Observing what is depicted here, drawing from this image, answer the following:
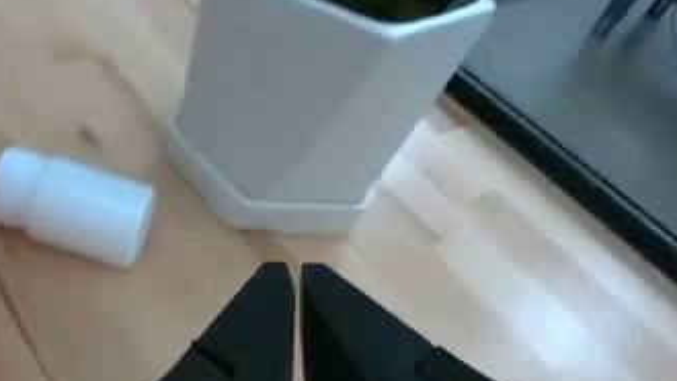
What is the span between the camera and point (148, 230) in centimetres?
32.9

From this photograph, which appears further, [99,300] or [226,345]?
[99,300]

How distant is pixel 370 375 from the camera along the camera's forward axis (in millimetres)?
70

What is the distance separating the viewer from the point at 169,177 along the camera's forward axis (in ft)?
1.184

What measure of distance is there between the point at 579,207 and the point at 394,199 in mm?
142

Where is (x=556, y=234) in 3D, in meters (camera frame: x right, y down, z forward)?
(0.135, 0.028, 0.444)

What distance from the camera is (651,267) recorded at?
45.3 centimetres

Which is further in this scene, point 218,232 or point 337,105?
point 218,232

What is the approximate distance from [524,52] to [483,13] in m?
2.605

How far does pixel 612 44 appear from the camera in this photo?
3.093 m

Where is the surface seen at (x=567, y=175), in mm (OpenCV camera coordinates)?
(153, -11, 479)

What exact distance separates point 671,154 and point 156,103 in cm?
250.2

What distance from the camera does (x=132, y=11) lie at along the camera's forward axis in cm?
46.3

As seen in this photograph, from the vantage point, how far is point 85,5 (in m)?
0.450

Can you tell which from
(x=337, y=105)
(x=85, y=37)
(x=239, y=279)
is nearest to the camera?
(x=337, y=105)

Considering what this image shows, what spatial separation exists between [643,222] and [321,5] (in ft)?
0.968

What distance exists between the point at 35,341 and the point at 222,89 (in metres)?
0.138

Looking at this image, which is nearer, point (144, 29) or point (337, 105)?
point (337, 105)

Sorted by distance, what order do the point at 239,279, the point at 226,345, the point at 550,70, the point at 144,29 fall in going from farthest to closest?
the point at 550,70
the point at 144,29
the point at 239,279
the point at 226,345

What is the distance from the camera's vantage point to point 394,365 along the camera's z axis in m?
0.072

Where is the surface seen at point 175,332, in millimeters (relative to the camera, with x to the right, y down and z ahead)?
(-73, 64, 293)

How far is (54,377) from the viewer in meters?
0.258

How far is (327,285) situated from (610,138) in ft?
8.495
